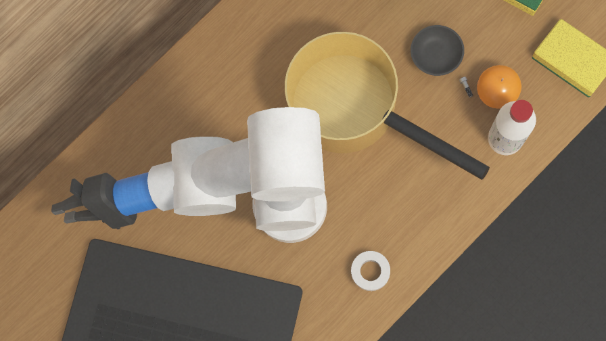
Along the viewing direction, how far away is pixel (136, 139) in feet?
Approx. 4.8 feet.

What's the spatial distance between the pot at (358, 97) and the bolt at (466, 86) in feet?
Approx. 0.6 feet.

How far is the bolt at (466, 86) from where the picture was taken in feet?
Approx. 4.7 feet.

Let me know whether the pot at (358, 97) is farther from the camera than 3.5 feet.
Yes.

